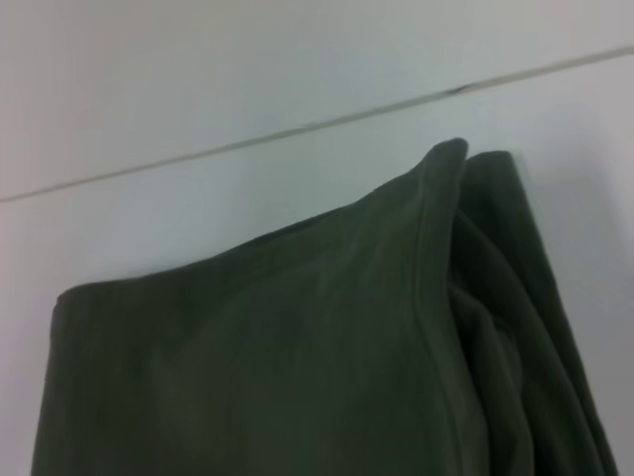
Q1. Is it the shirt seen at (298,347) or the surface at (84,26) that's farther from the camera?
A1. the surface at (84,26)

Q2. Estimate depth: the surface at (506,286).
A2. 250 millimeters

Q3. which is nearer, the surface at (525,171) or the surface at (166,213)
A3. the surface at (525,171)

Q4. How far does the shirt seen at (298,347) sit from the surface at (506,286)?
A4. 100 millimeters

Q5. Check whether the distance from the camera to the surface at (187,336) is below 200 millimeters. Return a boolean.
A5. false

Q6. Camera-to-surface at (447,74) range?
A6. 316 millimeters

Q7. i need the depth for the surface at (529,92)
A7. 290 millimeters

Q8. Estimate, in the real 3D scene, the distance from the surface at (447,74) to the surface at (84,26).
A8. 331 millimeters

